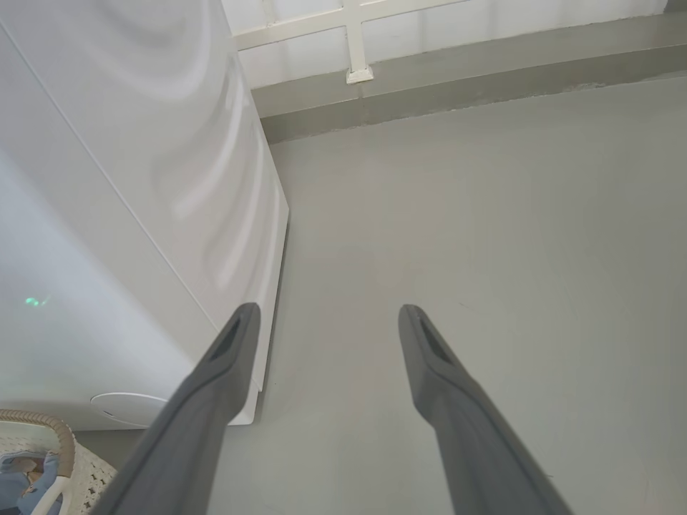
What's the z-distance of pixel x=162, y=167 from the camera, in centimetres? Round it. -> Approximately 27 centimetres.
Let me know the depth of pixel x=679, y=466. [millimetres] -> It's about 326 millimetres away.
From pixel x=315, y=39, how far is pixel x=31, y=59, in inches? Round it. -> About 33 inches, straight-line.
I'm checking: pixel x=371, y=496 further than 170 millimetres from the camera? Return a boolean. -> true
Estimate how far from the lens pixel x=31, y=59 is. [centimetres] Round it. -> That's 16 centimetres.
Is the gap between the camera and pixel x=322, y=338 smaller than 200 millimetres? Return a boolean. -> false
